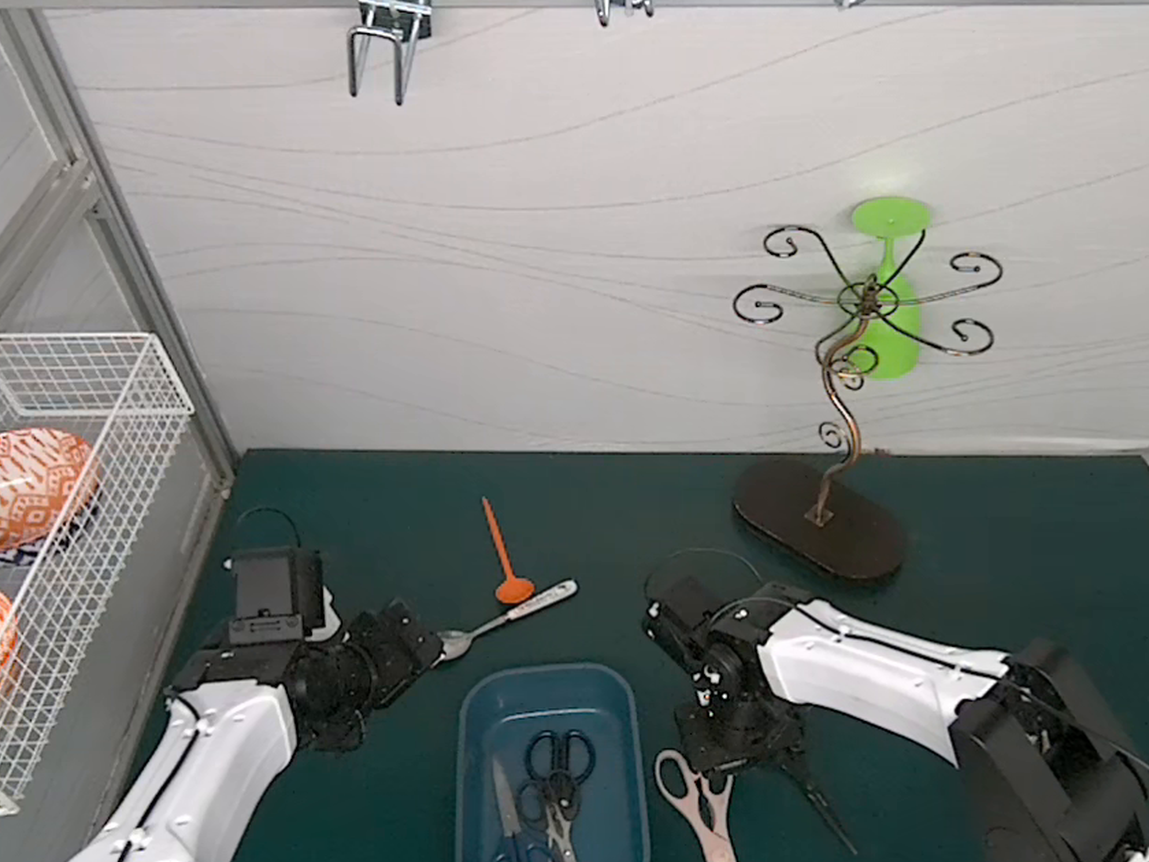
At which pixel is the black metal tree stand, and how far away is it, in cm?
(821, 518), 115.0 cm
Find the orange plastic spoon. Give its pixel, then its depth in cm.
(516, 588), 110.0 cm
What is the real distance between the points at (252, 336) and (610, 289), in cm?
40.5
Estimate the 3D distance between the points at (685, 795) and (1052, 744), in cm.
40.9
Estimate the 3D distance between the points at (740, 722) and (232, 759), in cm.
40.4
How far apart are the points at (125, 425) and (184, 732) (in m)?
0.28
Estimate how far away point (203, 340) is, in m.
1.13
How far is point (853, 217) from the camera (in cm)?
99.0
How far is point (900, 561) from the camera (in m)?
1.13
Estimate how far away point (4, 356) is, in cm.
78.0
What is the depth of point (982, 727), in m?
0.56
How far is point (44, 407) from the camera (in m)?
0.82
